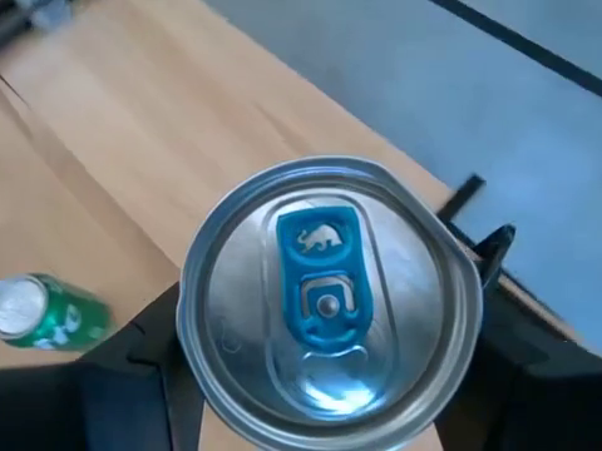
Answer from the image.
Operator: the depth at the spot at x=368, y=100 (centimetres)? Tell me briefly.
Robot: About 137 centimetres from the camera.
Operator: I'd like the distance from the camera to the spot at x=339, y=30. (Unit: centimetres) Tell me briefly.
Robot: Around 148 centimetres.
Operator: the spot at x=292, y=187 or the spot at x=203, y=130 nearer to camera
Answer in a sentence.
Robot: That's the spot at x=292, y=187.
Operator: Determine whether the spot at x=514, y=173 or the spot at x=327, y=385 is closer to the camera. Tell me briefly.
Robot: The spot at x=327, y=385, I think.
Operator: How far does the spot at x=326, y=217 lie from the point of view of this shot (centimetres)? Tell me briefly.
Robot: Around 8 centimetres.
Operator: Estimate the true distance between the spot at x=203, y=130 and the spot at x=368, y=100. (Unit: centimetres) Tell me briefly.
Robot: About 111 centimetres, straight-line.
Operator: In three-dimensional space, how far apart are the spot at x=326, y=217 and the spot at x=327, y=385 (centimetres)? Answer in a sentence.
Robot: My estimate is 3 centimetres.
